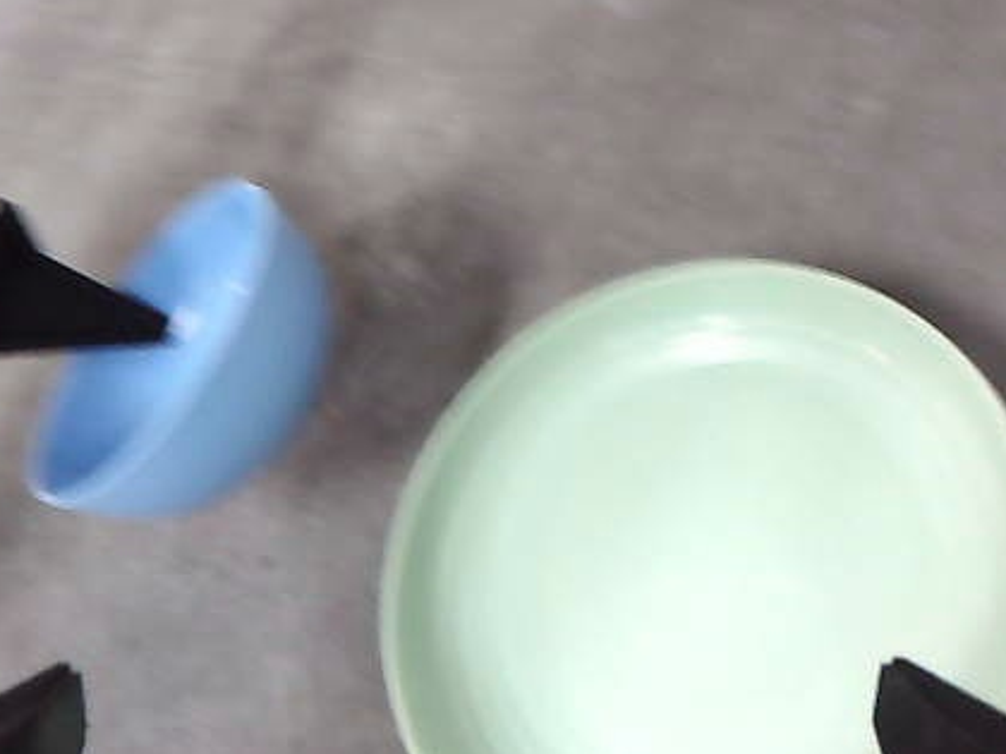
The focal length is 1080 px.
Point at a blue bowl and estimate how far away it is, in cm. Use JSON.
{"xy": [255, 278], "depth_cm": 35.3}
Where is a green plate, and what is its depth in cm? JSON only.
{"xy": [734, 487], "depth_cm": 33.6}
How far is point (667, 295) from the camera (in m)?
0.352
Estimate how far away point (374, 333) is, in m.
0.445
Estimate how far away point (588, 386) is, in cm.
36.8
